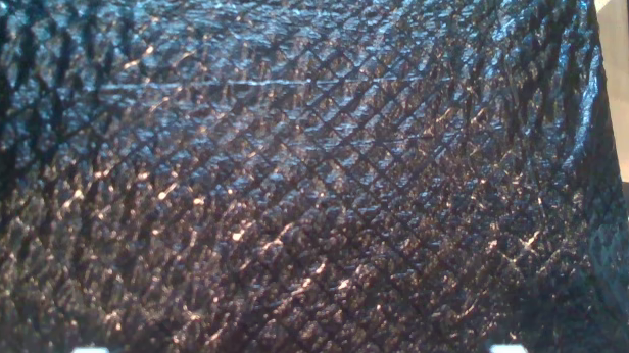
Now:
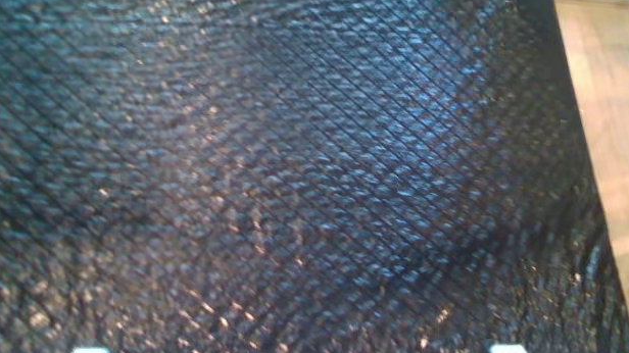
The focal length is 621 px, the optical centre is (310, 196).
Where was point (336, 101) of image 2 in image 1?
out of view
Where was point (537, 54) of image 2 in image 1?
out of view
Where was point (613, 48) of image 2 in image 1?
out of view
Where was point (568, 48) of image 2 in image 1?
out of view
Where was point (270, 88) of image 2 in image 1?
out of view
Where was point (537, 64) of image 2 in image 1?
out of view
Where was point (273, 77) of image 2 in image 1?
out of view
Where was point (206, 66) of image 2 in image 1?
out of view
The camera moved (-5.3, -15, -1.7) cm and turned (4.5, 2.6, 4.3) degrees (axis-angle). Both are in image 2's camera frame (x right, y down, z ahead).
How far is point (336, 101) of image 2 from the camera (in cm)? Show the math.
Match in image 1: out of view, so can't triangulate
Depth by eye: about 36.0 cm
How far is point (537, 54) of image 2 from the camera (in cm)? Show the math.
Match in image 1: out of view, so can't triangulate
Depth by eye: about 40.3 cm
